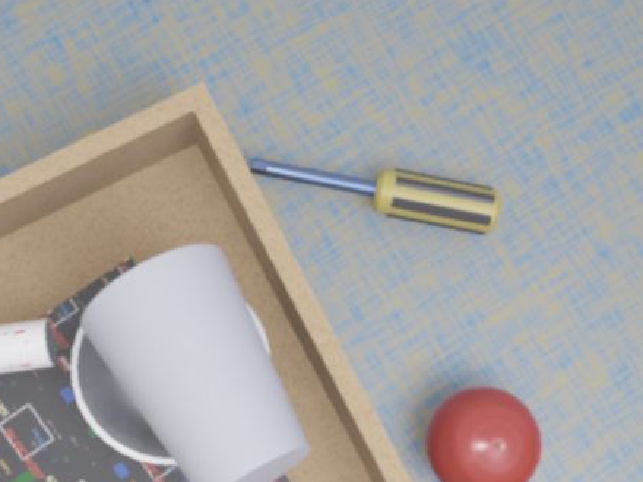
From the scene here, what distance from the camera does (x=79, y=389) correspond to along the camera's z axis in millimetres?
547

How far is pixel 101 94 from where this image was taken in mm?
637

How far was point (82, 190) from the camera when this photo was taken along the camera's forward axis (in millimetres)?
605

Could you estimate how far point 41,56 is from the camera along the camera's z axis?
637 mm

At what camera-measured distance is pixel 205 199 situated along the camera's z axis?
2.066 feet

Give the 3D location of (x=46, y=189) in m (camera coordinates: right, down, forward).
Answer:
(-0.148, -0.028, 0.564)

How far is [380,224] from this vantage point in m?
0.641

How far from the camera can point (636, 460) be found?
634mm

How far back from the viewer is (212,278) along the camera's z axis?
1.691 ft

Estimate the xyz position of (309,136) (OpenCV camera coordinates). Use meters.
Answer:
(-0.008, -0.064, 0.645)

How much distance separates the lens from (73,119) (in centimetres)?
63.3
